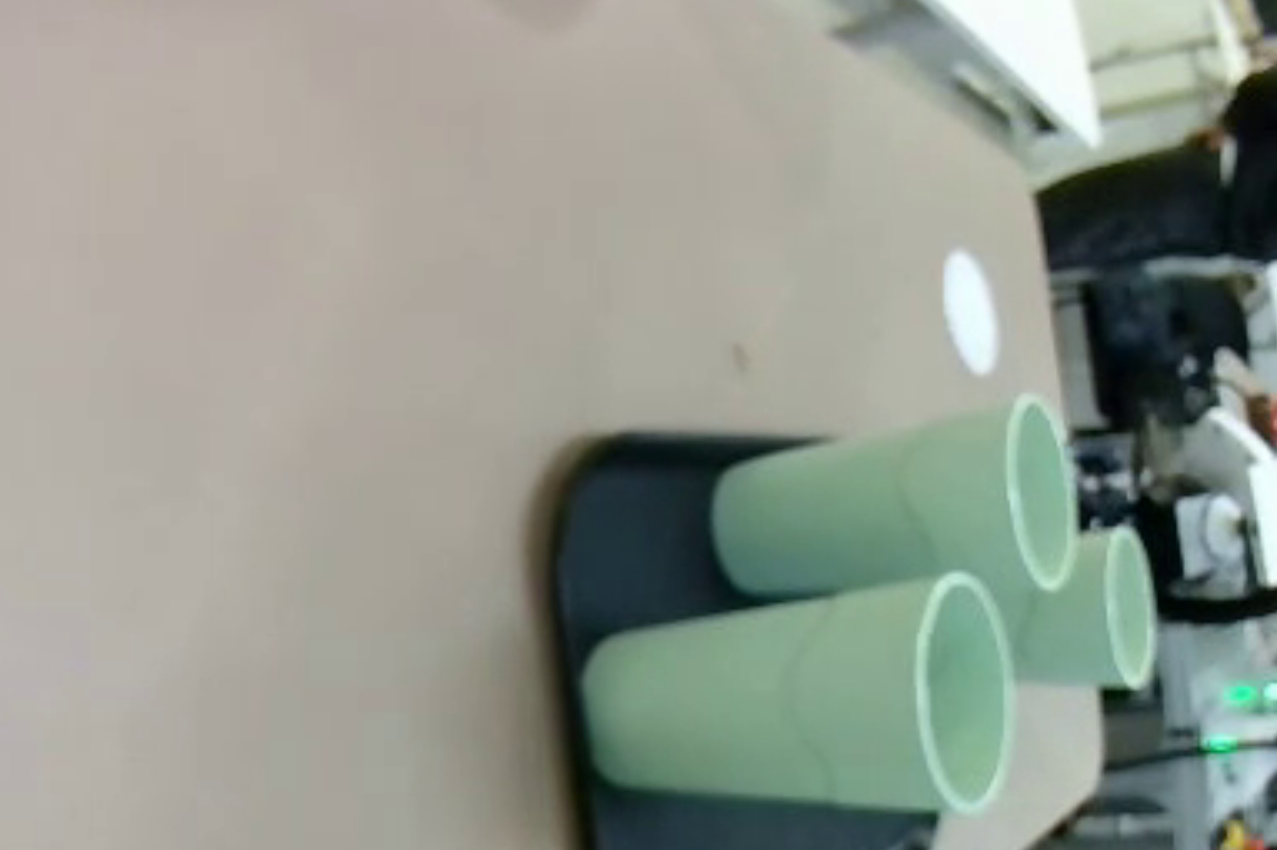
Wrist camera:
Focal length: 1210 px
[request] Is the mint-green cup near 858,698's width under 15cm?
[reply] Yes
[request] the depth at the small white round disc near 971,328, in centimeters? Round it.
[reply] 97cm
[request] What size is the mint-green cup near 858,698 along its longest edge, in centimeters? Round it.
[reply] 18cm
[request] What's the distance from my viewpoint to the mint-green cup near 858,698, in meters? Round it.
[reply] 0.41m
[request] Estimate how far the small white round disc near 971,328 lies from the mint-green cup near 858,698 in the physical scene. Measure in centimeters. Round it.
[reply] 63cm
